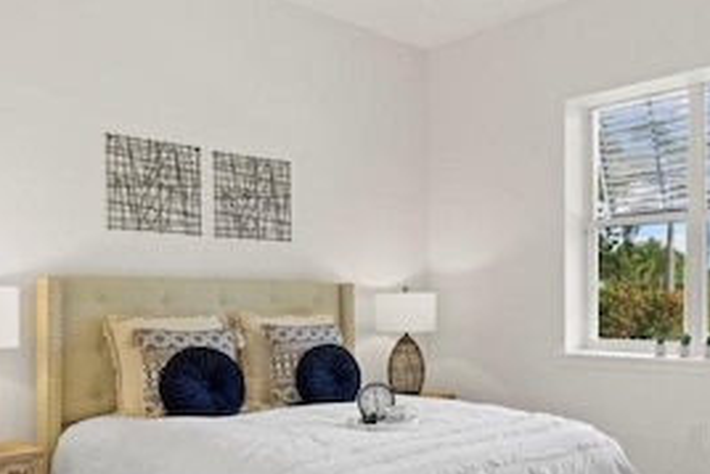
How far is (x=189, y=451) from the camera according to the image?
106 inches

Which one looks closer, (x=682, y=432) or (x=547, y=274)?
(x=682, y=432)

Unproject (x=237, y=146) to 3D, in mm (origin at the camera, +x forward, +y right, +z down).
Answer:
(4406, -596, -474)

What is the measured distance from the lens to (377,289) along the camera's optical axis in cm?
494

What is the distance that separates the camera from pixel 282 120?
4.60m

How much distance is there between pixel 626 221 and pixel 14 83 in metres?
3.08

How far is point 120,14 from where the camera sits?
408 cm

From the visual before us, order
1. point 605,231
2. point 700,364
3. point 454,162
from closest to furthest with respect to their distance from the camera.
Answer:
1. point 700,364
2. point 605,231
3. point 454,162

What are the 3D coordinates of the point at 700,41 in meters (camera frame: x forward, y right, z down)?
(3.65, 1.75, -0.99)

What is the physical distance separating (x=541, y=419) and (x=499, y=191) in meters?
2.06

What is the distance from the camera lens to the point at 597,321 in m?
4.28

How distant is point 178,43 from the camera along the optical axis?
423 centimetres

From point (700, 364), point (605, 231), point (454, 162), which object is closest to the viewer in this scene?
point (700, 364)

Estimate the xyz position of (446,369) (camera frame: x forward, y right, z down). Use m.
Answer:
(4.94, 0.63, 0.89)

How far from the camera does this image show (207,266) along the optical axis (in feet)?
14.0

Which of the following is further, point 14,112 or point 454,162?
point 454,162

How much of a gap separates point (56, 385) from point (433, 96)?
2958 mm

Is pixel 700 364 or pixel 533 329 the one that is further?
pixel 533 329

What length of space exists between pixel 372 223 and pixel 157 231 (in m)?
1.38

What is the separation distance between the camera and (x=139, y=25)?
4.12 m

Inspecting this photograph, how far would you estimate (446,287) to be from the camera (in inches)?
199

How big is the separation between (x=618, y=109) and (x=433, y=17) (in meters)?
1.27

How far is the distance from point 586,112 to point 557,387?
1644 mm
